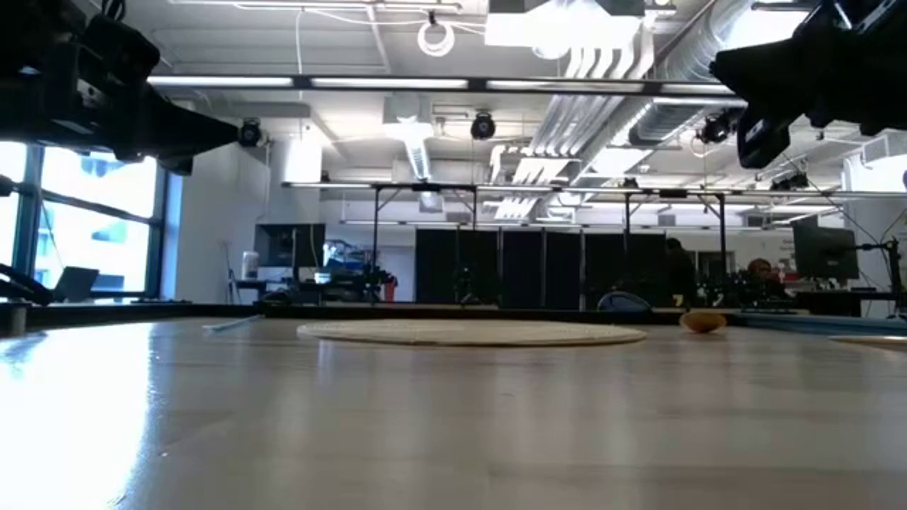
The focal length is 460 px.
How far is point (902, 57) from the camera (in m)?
0.35
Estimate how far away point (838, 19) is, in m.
0.38
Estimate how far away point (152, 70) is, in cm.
44.3
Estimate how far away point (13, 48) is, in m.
0.38
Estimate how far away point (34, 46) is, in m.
0.39
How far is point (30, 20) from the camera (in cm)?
38.2
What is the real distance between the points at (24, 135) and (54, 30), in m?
0.10
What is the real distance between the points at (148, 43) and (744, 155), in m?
0.57
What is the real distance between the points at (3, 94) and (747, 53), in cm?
59.8
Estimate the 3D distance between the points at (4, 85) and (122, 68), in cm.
8.4
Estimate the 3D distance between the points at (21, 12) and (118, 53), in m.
0.08
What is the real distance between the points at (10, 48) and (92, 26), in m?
0.07
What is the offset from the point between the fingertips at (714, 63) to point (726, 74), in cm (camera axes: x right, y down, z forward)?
0.9, 1.0, 0.0
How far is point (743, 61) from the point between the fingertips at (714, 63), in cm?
2.1
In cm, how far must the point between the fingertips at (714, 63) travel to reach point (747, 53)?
2.3
